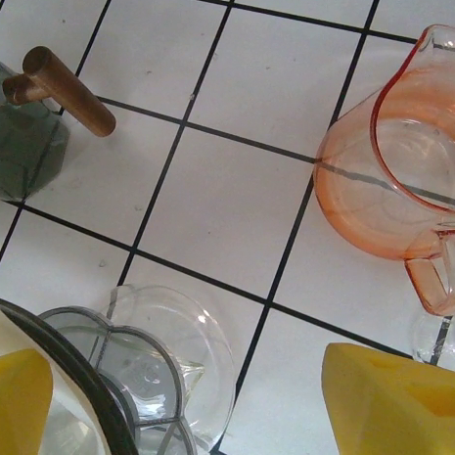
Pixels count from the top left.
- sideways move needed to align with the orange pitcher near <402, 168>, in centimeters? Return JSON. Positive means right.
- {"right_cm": 14.3}
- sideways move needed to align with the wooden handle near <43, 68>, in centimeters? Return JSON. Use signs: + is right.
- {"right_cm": -7.4}
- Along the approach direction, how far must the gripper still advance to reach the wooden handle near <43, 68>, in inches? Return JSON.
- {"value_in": 6.0}
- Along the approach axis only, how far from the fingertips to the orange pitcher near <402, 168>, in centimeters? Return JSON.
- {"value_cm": 17.0}
